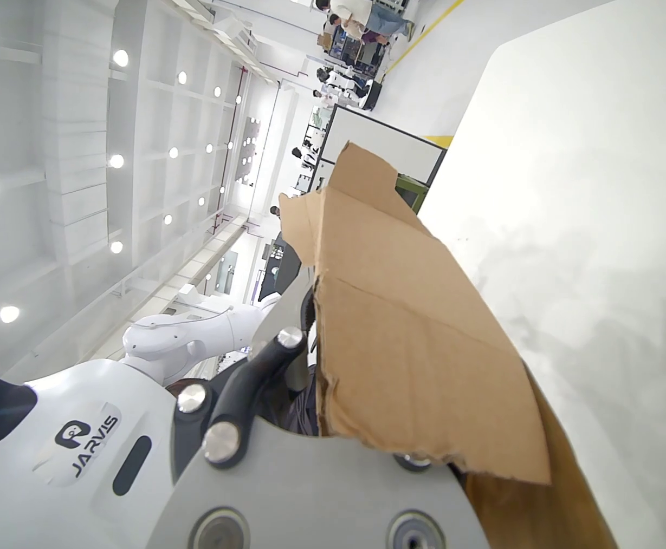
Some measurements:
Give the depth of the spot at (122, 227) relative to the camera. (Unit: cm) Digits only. 499.1
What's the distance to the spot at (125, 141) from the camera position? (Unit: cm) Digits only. 442.1
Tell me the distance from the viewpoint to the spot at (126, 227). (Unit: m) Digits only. 5.019
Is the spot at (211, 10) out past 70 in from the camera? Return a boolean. true
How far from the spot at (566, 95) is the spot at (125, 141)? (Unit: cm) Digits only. 630.7
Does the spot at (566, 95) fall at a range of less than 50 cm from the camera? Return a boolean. true
